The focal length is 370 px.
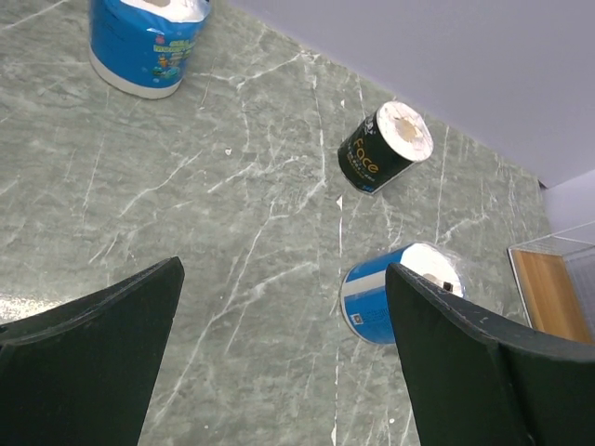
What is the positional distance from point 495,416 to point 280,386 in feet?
1.182

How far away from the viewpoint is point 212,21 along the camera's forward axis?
539mm

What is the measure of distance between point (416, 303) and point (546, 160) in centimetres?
94.3

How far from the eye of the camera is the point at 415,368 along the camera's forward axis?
11.1cm

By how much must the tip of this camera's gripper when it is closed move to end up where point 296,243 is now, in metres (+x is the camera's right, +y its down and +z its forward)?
(0.006, 0.006, 0.322)

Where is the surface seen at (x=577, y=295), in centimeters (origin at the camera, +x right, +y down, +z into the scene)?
(59.9, 15.0, 76.5)

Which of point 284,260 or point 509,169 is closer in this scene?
point 284,260

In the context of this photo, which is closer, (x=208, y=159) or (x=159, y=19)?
(x=159, y=19)

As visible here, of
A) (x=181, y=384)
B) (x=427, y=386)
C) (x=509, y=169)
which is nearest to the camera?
(x=427, y=386)

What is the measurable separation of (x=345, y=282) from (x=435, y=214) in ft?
0.864

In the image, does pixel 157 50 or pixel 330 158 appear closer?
pixel 157 50

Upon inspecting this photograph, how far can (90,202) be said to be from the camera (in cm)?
36.6

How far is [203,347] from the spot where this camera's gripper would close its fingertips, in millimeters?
261

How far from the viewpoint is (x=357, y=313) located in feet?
1.452

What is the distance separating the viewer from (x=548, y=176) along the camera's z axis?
0.895 meters

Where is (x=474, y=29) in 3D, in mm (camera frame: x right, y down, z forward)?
(290, -320, 586)

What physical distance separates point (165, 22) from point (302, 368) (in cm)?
39.2

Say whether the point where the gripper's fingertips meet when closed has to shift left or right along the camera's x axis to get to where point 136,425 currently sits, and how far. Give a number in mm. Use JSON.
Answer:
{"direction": "left", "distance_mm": 43}

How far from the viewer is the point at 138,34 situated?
355 mm

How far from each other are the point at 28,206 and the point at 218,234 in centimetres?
18.4

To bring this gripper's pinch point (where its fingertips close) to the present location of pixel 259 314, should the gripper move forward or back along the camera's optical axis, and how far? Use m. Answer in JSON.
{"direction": "forward", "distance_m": 0.264}

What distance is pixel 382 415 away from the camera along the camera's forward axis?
444 millimetres

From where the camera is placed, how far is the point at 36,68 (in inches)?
15.22

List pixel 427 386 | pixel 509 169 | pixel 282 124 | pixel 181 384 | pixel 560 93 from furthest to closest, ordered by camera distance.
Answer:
1. pixel 509 169
2. pixel 560 93
3. pixel 282 124
4. pixel 181 384
5. pixel 427 386

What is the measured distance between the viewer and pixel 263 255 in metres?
0.442

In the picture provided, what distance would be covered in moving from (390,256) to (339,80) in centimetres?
36.5

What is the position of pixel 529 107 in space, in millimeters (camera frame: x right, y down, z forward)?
(467, -237, 721)
